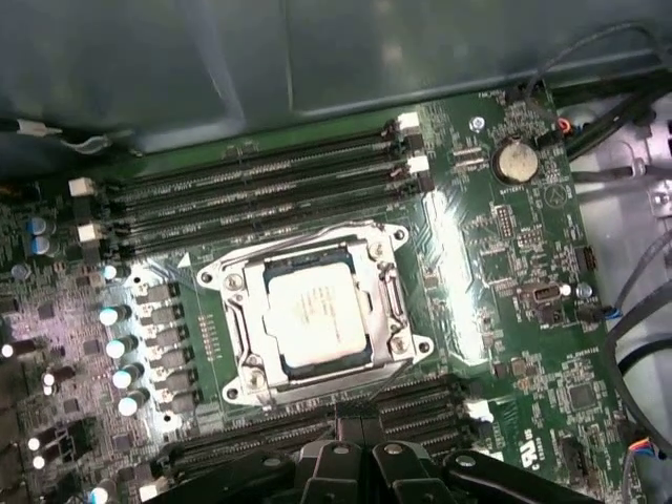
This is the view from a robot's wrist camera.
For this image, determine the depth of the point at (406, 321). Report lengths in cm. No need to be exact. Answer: It's 20 centimeters away.
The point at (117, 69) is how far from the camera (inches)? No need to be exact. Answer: Depth: 5 inches.
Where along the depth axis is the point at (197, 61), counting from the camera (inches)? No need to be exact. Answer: Looks like 5 inches.
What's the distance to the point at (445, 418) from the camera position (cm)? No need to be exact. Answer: Roughly 20 centimeters from the viewpoint.
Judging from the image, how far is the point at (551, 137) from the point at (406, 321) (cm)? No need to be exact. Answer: It's about 12 centimeters.
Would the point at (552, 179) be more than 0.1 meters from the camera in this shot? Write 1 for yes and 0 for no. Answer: 1
